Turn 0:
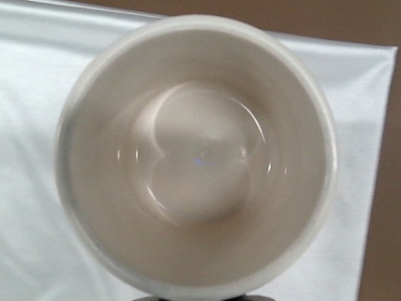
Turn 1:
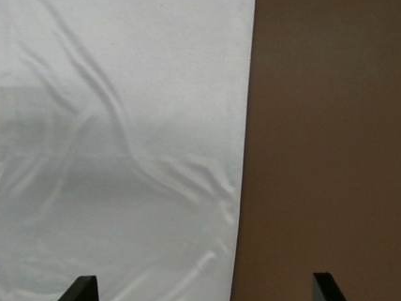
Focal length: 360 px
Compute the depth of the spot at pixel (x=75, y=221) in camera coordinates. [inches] 25.9
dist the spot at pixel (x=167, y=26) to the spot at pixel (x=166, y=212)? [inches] 12.2
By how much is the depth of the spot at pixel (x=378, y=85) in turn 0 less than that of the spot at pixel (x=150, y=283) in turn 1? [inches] 14.4
